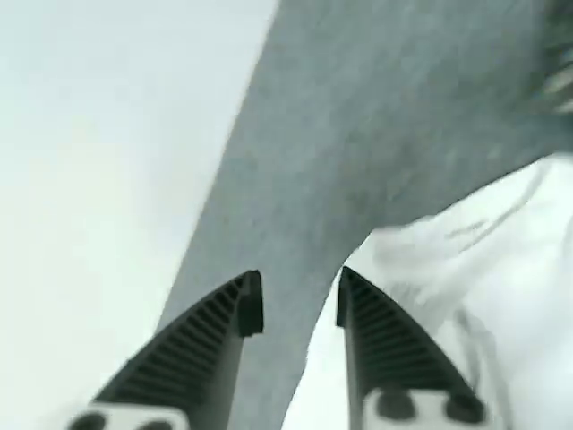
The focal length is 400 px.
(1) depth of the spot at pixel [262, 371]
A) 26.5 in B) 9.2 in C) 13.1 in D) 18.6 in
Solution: C)
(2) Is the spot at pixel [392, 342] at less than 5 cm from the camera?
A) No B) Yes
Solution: A)
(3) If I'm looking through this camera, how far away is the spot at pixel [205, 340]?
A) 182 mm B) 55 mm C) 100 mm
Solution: C)
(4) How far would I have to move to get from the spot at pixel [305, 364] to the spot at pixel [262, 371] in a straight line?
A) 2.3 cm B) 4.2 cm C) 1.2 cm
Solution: B)
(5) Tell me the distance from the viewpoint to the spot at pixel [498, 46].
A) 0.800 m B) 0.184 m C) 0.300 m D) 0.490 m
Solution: C)
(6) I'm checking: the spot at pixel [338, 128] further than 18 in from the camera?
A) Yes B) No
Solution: B)
